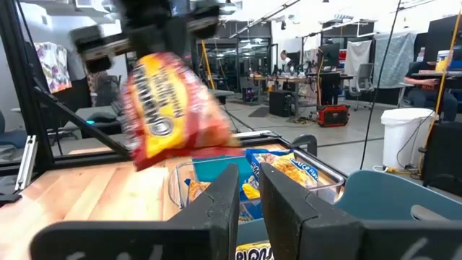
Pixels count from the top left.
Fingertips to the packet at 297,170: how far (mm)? 278
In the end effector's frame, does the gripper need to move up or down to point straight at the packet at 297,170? down
